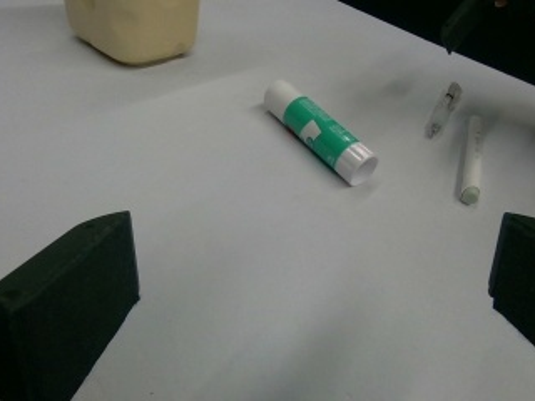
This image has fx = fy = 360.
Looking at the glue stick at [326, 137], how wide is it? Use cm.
2.3 cm
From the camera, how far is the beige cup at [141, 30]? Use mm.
264 mm
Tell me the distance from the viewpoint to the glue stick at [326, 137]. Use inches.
9.3 in
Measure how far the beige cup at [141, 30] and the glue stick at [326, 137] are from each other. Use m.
0.158 m
